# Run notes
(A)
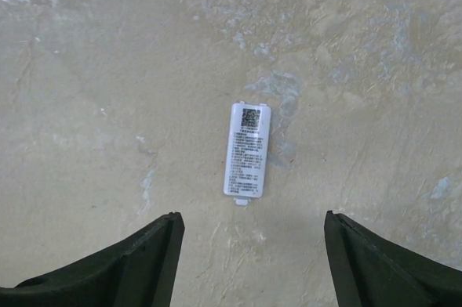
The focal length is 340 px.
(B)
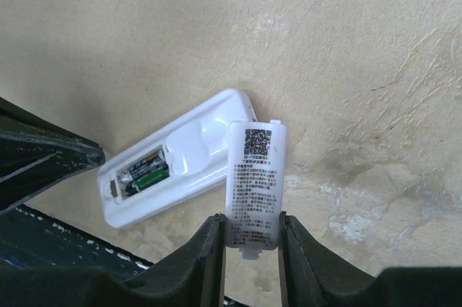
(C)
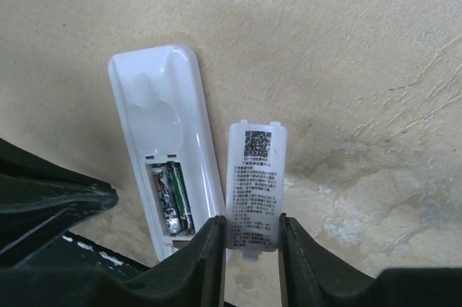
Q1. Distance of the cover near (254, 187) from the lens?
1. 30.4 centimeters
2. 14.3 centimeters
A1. 2.

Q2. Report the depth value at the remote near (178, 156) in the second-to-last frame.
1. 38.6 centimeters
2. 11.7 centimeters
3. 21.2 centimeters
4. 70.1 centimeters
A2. 3.

